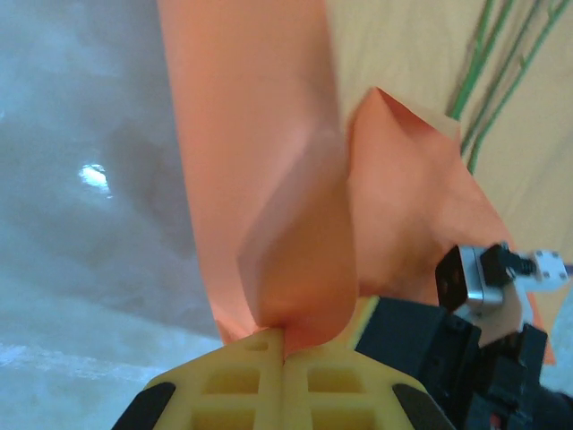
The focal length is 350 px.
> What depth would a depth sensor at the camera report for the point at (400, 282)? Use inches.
9.8 inches
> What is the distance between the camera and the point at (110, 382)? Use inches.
6.1 inches
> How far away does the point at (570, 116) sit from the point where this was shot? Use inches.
14.9 inches
